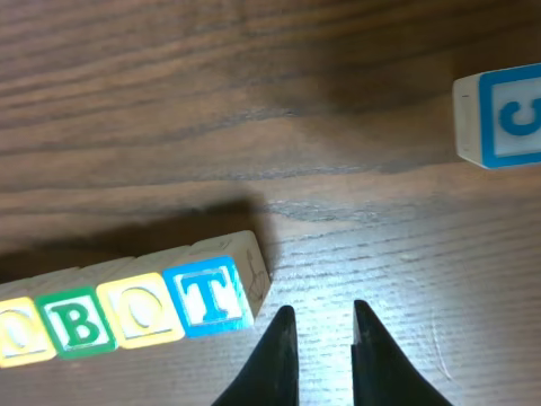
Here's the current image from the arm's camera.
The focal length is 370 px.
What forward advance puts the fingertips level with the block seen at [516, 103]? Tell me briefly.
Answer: Looks like 4.2 centimetres.
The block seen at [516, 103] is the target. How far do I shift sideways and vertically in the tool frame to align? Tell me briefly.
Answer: Move the gripper 6.2 centimetres right and 5.2 centimetres up.
